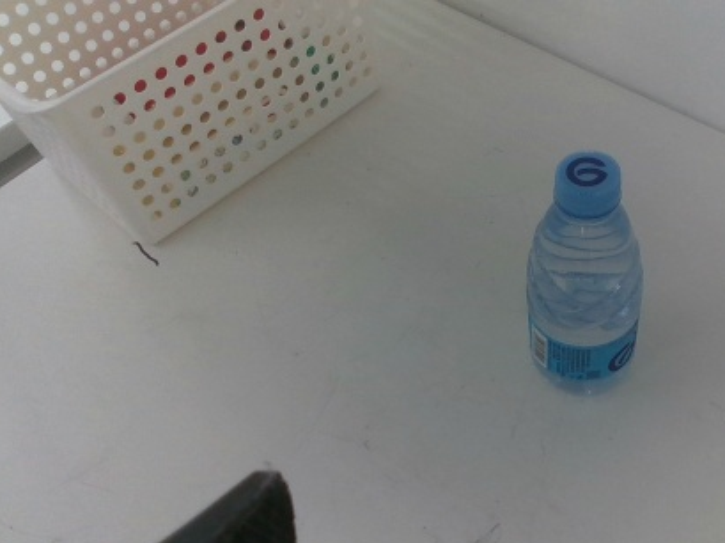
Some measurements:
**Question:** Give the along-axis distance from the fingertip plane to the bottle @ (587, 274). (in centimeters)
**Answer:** about 30.9 cm

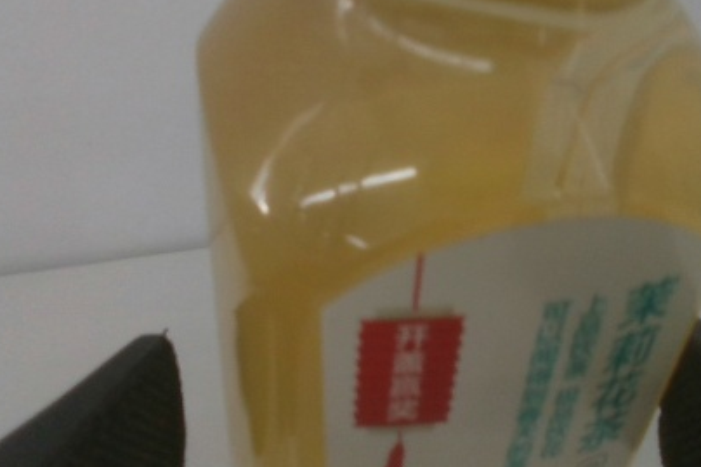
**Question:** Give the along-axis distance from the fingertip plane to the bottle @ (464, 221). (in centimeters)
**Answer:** about 12.5 cm

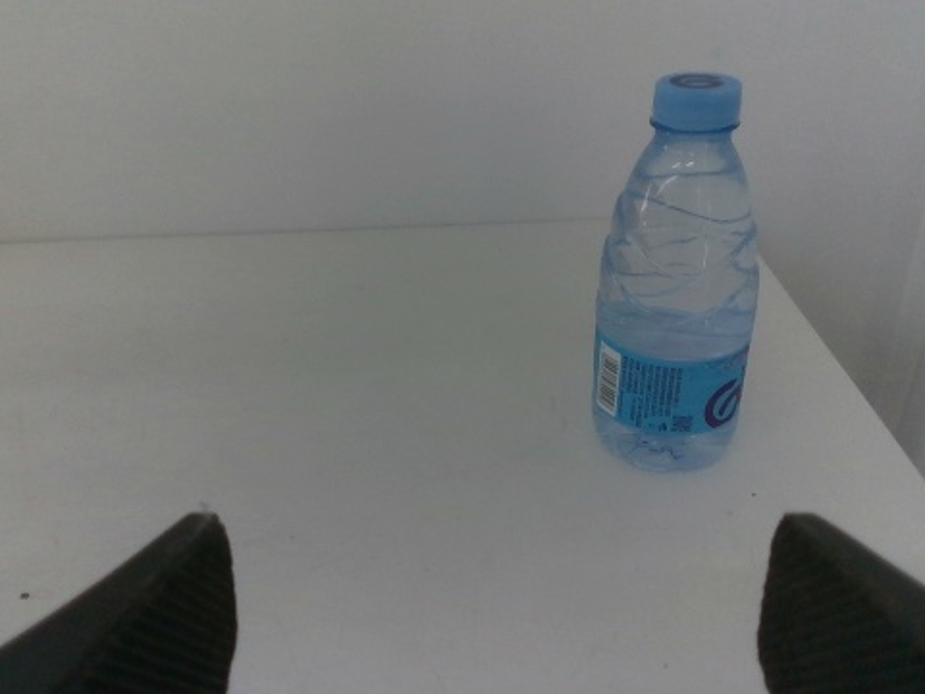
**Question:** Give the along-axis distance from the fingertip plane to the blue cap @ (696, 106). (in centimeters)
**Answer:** about 22.2 cm

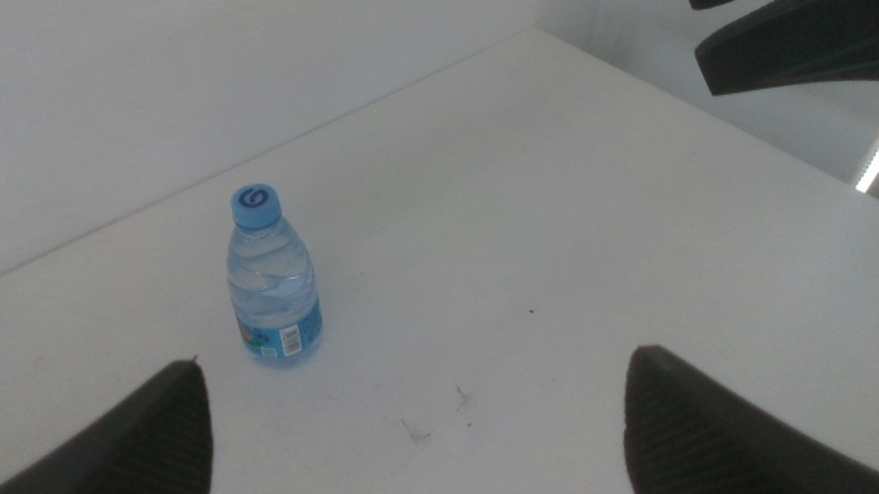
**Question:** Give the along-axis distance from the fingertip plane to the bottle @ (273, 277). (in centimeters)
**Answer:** about 33.4 cm

